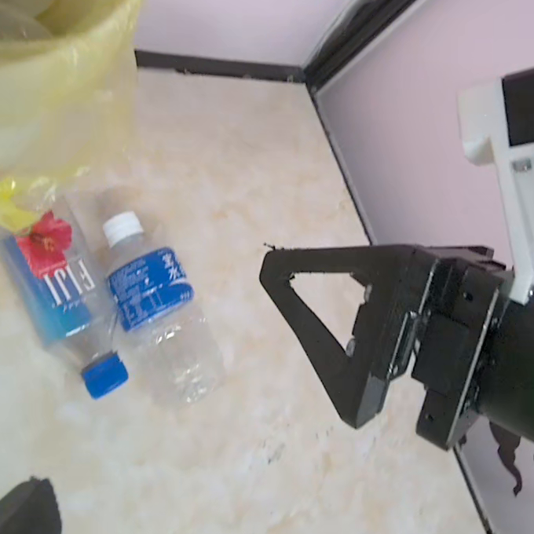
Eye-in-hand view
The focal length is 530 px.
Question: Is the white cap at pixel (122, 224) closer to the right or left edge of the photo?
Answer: left

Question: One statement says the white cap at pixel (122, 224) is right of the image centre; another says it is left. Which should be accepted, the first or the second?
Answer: the second

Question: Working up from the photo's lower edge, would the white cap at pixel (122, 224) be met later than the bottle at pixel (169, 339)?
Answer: yes

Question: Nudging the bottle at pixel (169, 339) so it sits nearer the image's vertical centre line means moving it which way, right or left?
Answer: right

